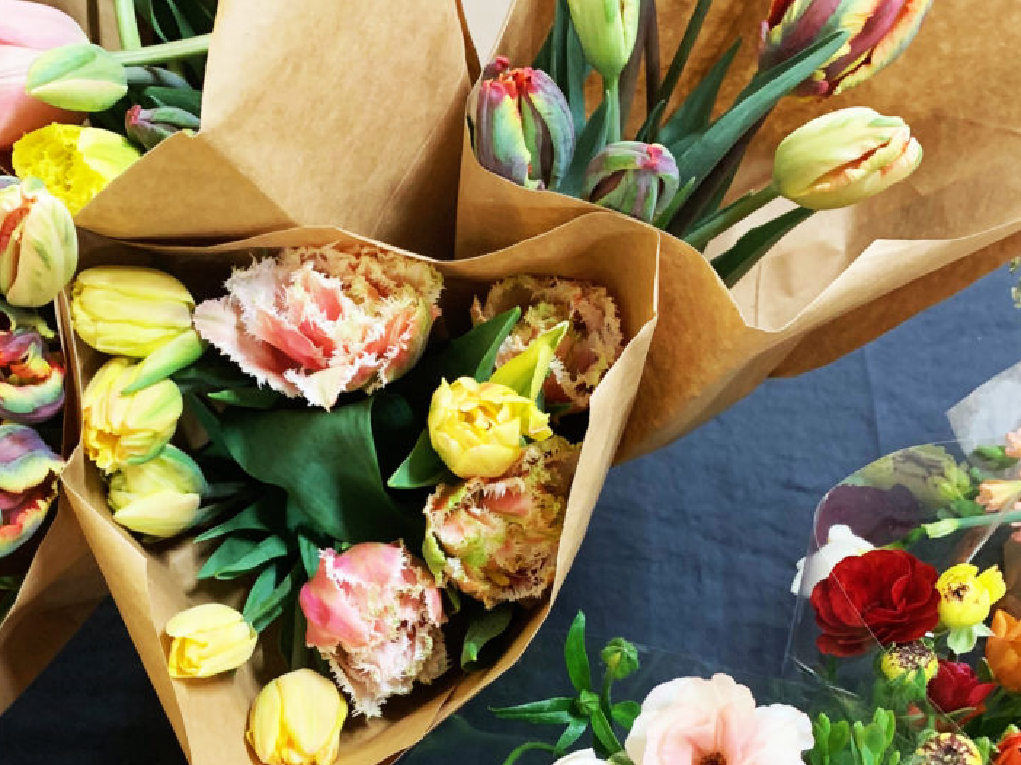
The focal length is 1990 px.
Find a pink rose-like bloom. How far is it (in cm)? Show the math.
Location: (323, 317)
Edge pixels: (198, 329), (437, 309)
Size in pixels = sqrt((437 - 198)^2 + (329 - 309)^2) = 240 px
Actual size: about 8.8 cm
Distance from the camera = focal length * actual size / size in pixels = 1990 * 8.8 / 240 = 73.0 cm
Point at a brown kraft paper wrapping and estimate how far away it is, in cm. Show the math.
Location: (175, 563)
Edge pixels: (182, 749), (607, 221)
Size in pixels = sqrt((607 - 182)^2 + (749 - 221)^2) = 678 px
Actual size: about 25.5 cm
Distance from the camera = focal length * actual size / size in pixels = 1990 * 25.5 / 678 = 74.8 cm
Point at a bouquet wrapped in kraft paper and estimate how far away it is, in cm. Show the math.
Location: (339, 512)
Edge pixels: (166, 710), (621, 223)
Size in pixels = sqrt((621 - 166)^2 + (710 - 223)^2) = 666 px
Actual size: about 25.6 cm
Distance from the camera = focal length * actual size / size in pixels = 1990 * 25.6 / 666 = 76.5 cm
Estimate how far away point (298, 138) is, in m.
0.708
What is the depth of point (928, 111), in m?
0.782
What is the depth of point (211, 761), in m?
0.756
